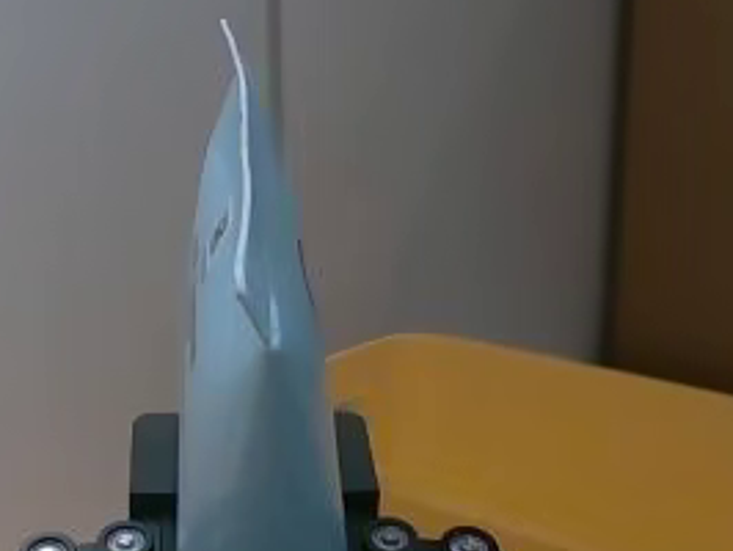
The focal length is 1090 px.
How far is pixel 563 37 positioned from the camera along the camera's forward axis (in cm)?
88.5

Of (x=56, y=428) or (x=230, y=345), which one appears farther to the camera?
(x=56, y=428)

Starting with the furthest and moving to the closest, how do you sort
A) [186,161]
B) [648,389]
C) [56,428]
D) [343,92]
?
1. [343,92]
2. [648,389]
3. [186,161]
4. [56,428]

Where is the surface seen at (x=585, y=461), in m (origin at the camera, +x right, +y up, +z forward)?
(0.123, -0.106, 0.647)

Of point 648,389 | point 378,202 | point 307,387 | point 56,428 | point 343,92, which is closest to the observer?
point 307,387

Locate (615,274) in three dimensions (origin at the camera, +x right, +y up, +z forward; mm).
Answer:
(219, 2, 1007)

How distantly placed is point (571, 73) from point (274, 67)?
0.367 metres

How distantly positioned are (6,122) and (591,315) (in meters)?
0.660

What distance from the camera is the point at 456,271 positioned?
811mm

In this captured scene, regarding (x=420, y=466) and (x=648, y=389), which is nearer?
(x=648, y=389)

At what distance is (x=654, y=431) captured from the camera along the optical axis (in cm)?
61.6

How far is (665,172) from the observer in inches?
37.46

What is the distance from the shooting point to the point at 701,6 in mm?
902

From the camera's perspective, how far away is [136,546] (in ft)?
0.517

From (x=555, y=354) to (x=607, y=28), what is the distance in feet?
0.918

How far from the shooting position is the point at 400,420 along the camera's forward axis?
699mm

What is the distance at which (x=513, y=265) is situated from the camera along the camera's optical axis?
88.0cm

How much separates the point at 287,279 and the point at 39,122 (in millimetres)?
373

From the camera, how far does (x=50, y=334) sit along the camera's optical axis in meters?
0.508

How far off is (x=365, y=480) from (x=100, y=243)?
1.263 ft

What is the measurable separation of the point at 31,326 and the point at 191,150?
13.1 cm

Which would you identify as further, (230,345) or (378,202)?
(378,202)

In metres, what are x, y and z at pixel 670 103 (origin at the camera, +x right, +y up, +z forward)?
(0.248, 0.143, 0.935)
